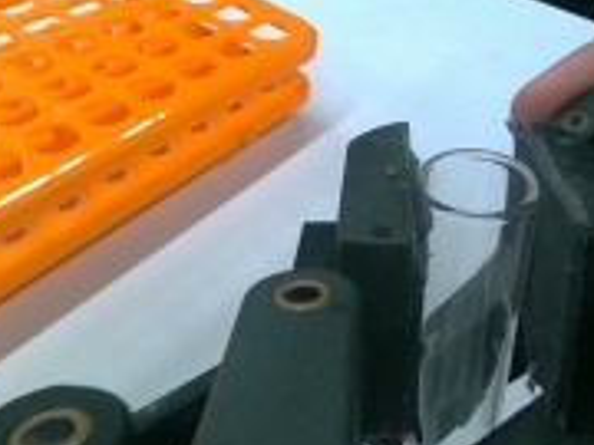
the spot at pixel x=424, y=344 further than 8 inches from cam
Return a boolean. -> False
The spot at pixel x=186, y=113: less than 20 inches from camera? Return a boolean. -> True
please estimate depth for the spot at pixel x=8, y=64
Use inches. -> About 11.5 inches from the camera.
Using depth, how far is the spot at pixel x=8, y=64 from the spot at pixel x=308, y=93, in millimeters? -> It's about 129 millimeters.
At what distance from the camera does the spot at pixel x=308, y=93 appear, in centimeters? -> Maybe 34.5 centimeters.
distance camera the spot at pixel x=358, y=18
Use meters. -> 0.439 meters or so.
